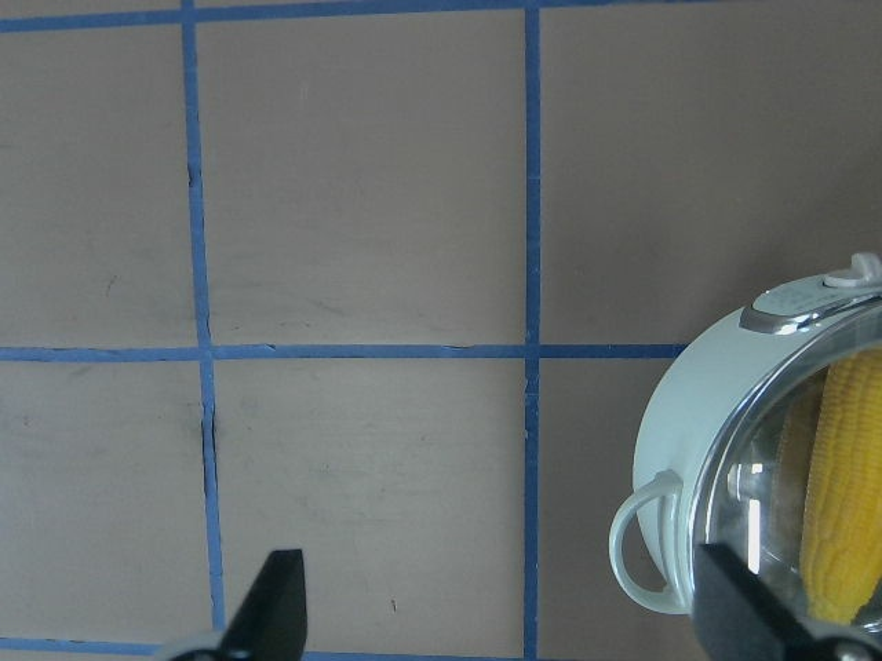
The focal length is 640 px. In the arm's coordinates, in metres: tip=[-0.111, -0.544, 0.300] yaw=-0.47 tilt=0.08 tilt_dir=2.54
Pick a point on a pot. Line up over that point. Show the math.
Pot: at (688, 412)
Where the gripper would land: (496, 373)
Gap right in the picture ≈ 0.106 m
Gap up in the picture ≈ -0.006 m
Picture right, in the arm's axes = (cos(yaw), sin(yaw)) = (cos(-0.47), sin(-0.47)) = (0.892, -0.453)
Picture up, in the arm's axes = (-sin(yaw), cos(yaw)) = (0.453, 0.892)
Move = gap right × picture right + gap up × picture up = 0.106 × (0.892, -0.453) + (-0.006) × (0.453, 0.892) = (0.092, -0.053) m
Target = tip + move = (-0.111, -0.544) + (0.092, -0.053) = (-0.019, -0.597) m
Length of the move = √(0.092² + (-0.053)²) = 0.106 m
Lined up before the move (within 0.02 m)? 0.106 ≥ 0.02, so no
